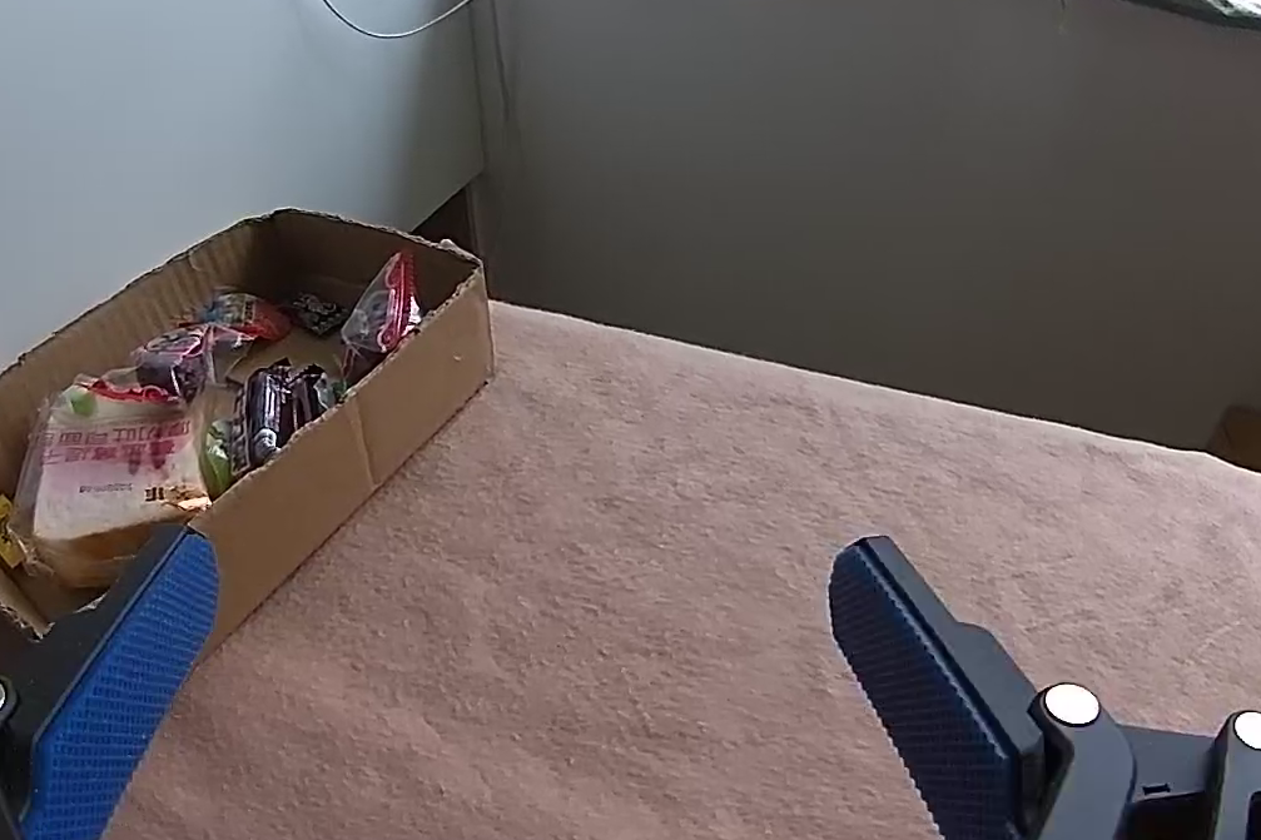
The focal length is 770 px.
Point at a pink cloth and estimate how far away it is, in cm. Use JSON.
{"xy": [537, 821], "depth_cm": 20.6}
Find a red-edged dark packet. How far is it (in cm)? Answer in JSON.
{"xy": [385, 318], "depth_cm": 32.0}
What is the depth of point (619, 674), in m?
0.252
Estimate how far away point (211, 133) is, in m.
0.534
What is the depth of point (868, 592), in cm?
9.3
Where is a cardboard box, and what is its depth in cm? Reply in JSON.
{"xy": [266, 527], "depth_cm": 26.9}
